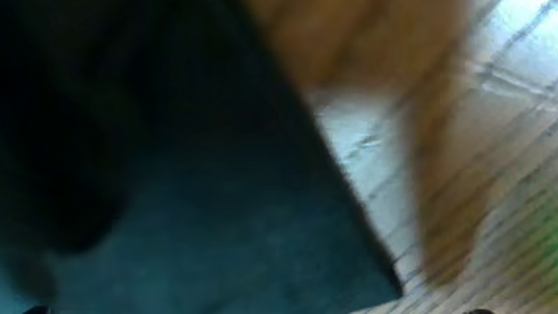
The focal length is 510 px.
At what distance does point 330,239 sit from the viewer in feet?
0.309

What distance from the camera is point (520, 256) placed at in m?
0.099

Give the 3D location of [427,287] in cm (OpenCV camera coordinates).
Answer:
(3.0, 2.6, 10.4)

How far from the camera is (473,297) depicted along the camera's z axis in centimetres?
10.7

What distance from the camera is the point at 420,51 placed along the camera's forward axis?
7.1 cm

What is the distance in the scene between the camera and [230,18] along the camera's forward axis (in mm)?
67

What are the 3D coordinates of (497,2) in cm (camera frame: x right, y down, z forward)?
(2.8, -2.0, 6.7)

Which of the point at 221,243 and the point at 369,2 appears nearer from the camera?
the point at 369,2

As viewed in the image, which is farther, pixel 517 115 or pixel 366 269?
pixel 366 269

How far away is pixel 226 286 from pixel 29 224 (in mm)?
39

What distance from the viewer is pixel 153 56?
70 millimetres

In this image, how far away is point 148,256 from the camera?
9.6cm

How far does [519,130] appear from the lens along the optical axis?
0.080 metres

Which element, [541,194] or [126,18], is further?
[541,194]

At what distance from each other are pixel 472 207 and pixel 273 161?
0.036 metres

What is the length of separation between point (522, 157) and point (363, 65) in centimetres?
3.2

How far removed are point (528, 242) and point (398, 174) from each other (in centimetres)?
3.1

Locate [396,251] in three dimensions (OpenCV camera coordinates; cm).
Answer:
(2.2, 1.8, 9.7)

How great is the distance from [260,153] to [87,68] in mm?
29

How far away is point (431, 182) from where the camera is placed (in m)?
0.086
